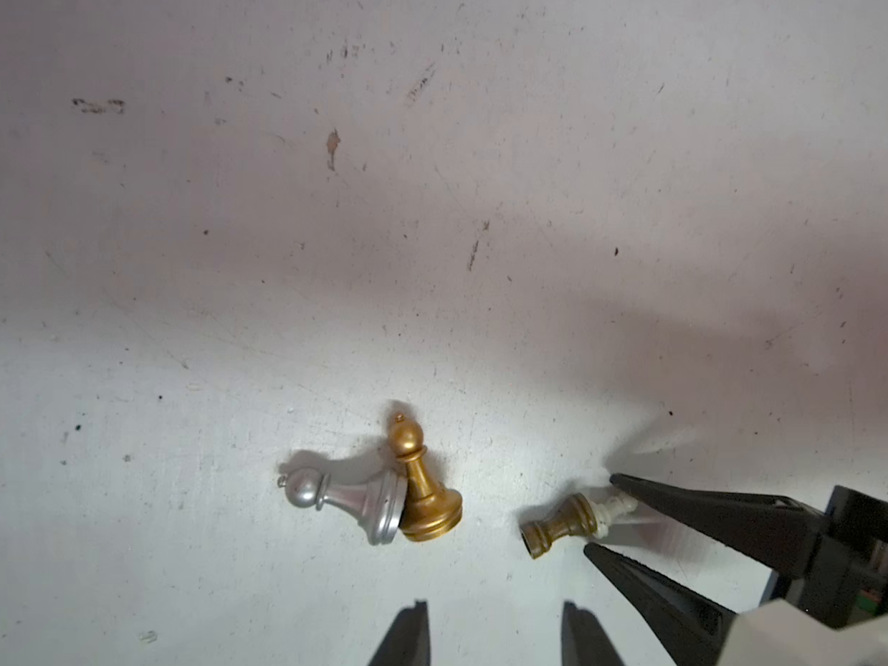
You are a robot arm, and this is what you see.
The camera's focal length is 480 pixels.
Question: If the gripper stays put, does the gold pawn seen at [423, 493] need to shift left to align with it? Return JSON.
Answer: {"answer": false}

Question: quick one: does the silver pawn seen at [347, 501] have to move left or right to line up with the gripper? Return JSON.
Answer: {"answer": "right"}

